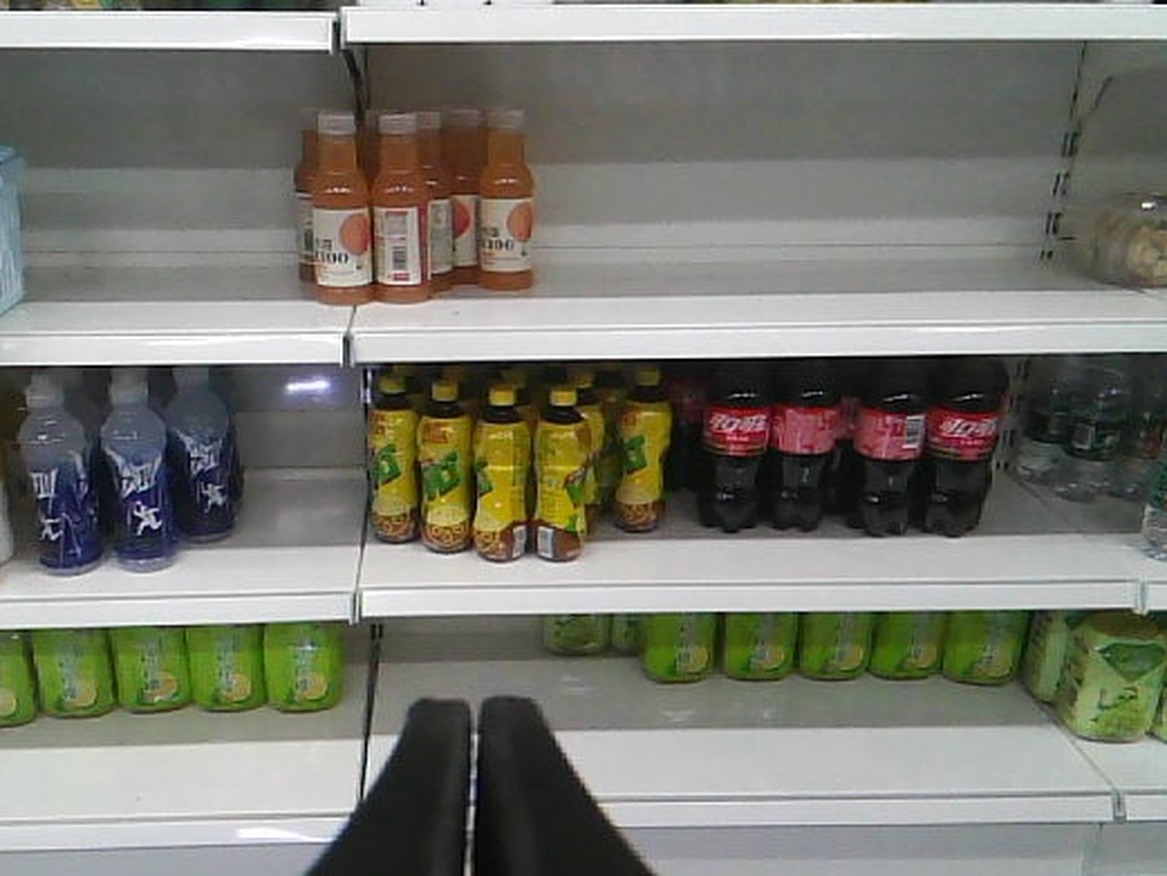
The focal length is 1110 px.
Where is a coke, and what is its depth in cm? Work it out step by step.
Location: (738, 393)
Endpoints: (701, 443), (763, 449)
Apparent size = sqrt((763 - 701)^2 + (449 - 443)^2) = 62 px
True size ≈ 6.3 cm
Distance from the camera = focal length * true size / apparent size = 1110 * 6.3 / 62 = 112.8 cm
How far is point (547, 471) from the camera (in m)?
1.086
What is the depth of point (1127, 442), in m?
1.438
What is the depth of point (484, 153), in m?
1.279
